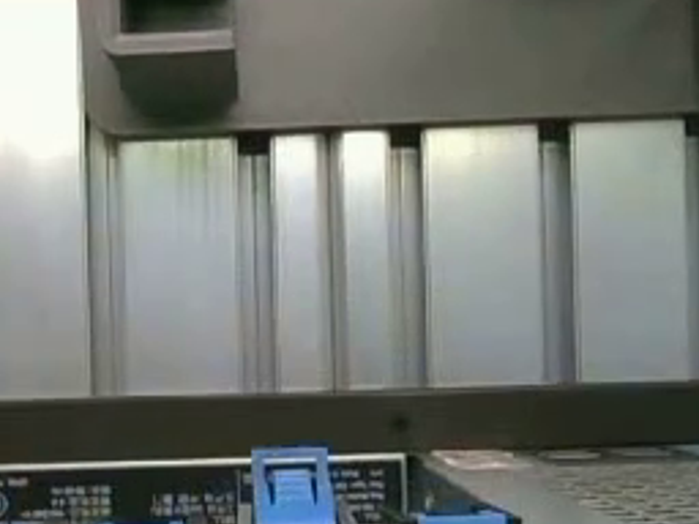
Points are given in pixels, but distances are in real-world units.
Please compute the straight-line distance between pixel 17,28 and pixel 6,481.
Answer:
11.8 centimetres
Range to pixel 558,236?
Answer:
29.1 centimetres
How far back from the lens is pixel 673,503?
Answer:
17.3 centimetres
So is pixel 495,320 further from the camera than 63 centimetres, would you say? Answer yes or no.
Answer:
no
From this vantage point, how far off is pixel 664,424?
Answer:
27.1 centimetres
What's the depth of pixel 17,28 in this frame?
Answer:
28.3 centimetres
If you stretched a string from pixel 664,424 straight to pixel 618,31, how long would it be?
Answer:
10.3 centimetres
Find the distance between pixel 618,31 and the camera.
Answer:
29.2 centimetres
